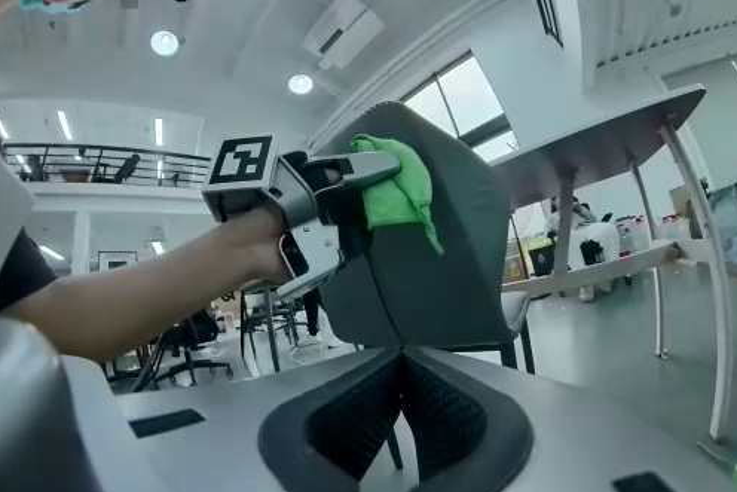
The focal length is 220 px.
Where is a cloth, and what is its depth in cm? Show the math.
Location: (397, 192)
Endpoints: (363, 201), (431, 189)
Apparent size = √((431 - 363)² + (201 - 189)²) = 69 px
Actual size ≈ 7.6 cm
Depth = focal length × actual size / apparent size = 220 × 7.6 / 69 = 24.2 cm
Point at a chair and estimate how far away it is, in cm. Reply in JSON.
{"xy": [459, 259], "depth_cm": 30.4}
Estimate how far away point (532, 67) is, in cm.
283.8
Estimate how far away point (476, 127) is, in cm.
375.9
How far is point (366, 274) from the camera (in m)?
0.399
